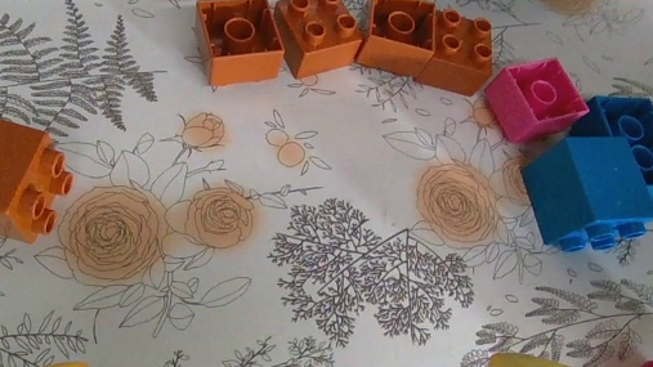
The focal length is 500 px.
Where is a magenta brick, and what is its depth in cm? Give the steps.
Pixel: (535, 99)
Edges: (498, 119), (570, 79)
Size in pixels = √((570 - 498)² + (119 - 79)²) = 82 px
Actual size ≈ 3.8 cm
Depth = focal length × actual size / size in pixels = 500 × 3.8 / 82 = 23.2 cm
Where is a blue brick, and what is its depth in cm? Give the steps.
Pixel: (586, 187)
Edges: (566, 139), (609, 248)
Size in pixels = √((609 - 566)² + (248 - 139)²) = 117 px
Actual size ≈ 5.2 cm
Depth = focal length × actual size / size in pixels = 500 × 5.2 / 117 = 22.2 cm
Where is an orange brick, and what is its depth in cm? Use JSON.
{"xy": [8, 186], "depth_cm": 15.9}
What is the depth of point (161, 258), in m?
0.19
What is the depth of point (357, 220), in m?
0.21
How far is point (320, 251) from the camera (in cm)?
20.4
